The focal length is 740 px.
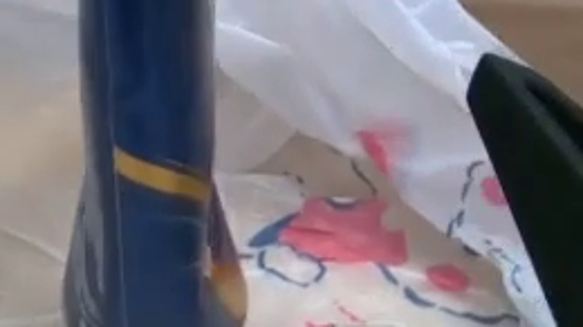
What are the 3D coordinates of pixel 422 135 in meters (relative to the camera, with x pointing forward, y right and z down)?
(0.290, 0.047, -0.011)

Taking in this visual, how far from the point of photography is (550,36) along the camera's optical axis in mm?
443

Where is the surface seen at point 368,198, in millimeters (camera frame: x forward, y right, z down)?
(308, 29, 14)

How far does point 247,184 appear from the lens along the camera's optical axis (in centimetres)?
31.4

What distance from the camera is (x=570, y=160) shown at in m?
0.104

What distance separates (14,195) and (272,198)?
10.7 cm

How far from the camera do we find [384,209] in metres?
0.305

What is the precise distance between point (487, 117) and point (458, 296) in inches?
6.41

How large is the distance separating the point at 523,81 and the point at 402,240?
0.597 feet

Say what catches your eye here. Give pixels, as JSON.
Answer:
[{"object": "dark blue tube", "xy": [151, 92]}]

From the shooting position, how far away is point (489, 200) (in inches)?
10.75

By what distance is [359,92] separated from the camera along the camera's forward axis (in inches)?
11.70

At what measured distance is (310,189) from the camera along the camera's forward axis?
0.312 metres

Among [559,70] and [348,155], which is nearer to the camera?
[348,155]

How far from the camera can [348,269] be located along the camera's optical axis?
0.944ft

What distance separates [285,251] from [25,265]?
0.331 feet
